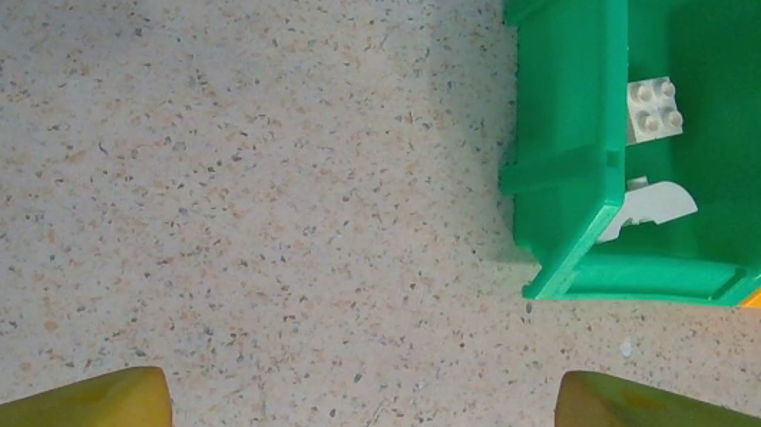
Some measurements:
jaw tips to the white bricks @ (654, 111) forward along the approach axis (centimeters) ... 21.5
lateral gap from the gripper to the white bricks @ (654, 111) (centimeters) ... right 15.2
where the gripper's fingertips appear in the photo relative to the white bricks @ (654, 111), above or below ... below
